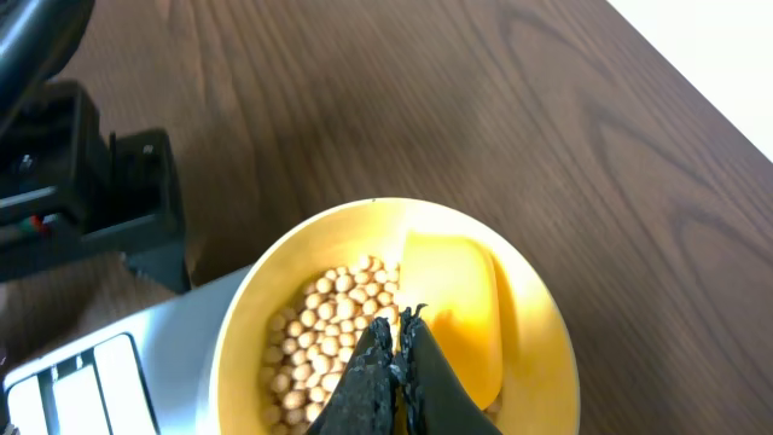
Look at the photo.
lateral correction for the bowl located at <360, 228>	0.9cm to the left
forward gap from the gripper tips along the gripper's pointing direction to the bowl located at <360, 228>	6.3cm
